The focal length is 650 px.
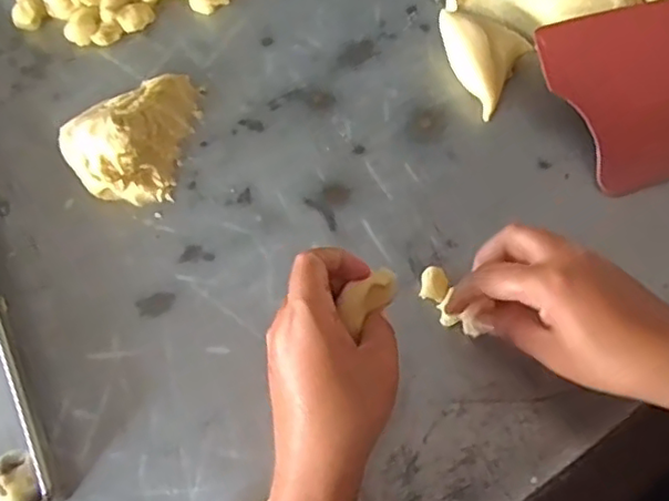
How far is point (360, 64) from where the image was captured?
1.765 feet

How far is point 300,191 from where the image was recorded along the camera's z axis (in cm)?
49.1

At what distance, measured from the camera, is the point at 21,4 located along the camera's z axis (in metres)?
0.563

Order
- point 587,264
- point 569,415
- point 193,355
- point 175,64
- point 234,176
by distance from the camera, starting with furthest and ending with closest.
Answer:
point 175,64 → point 234,176 → point 193,355 → point 569,415 → point 587,264

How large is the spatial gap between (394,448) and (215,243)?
191 mm

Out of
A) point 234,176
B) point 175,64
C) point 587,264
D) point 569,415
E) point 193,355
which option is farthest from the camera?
point 175,64

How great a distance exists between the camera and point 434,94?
521mm

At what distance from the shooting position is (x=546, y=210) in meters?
0.477

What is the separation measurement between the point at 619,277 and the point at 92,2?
0.468 m

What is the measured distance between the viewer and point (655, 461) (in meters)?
0.381

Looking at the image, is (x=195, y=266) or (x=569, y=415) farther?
(x=195, y=266)

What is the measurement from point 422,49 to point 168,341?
309mm

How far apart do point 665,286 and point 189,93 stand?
1.266 ft

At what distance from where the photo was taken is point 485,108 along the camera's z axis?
1.657ft

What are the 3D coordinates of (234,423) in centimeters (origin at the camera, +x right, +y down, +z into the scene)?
(-6.6, 11.5, 43.2)

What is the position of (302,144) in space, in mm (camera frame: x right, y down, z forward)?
(-25, -82, 509)

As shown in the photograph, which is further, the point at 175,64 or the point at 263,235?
the point at 175,64

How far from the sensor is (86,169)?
0.480m

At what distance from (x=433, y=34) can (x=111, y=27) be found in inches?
10.77

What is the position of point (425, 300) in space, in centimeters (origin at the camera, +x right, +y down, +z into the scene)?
(6.3, 3.5, 45.3)

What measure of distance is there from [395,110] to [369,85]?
32mm

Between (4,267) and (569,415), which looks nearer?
(569,415)

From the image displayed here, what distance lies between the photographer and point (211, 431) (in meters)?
0.430
